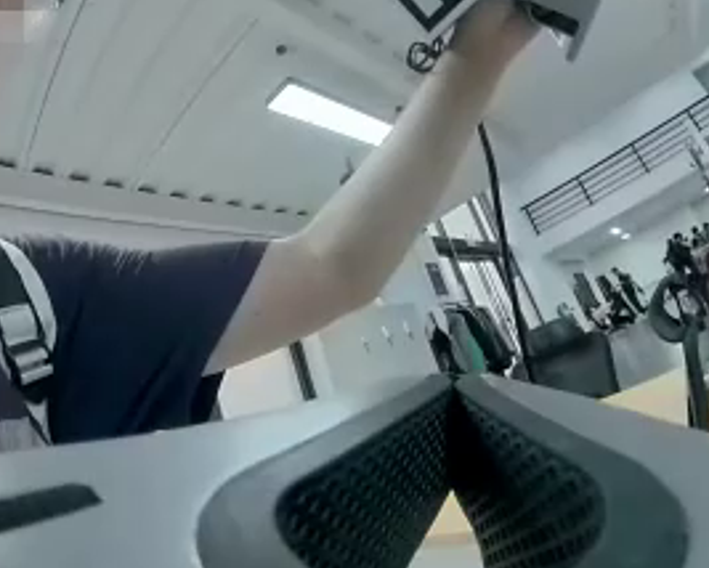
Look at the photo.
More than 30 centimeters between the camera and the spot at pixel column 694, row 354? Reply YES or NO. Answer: YES
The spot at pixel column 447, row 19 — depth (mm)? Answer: 247 millimeters
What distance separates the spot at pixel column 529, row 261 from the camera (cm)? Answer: 474.6 centimeters
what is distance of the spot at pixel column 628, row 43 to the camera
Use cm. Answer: 216.9 centimeters
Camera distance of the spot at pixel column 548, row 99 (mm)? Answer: 2729 millimeters
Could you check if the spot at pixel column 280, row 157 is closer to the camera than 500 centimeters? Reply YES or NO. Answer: YES
